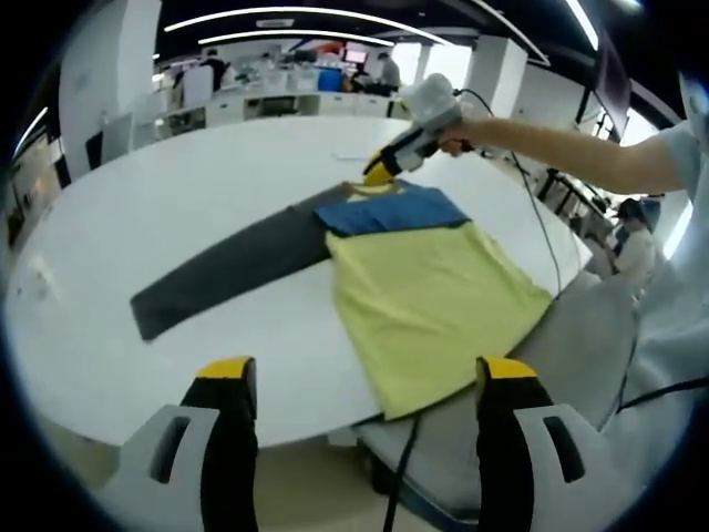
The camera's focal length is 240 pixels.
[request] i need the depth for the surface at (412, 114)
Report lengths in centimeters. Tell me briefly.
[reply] I'd estimate 27.3 centimetres.
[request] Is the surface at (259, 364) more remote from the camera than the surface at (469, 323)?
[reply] No
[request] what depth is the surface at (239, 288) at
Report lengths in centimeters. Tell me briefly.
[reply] It's 27.6 centimetres away.
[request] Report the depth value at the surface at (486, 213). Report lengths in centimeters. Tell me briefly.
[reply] About 53.1 centimetres from the camera.
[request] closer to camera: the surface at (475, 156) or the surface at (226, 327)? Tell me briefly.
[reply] The surface at (226, 327) is nearer the lens.
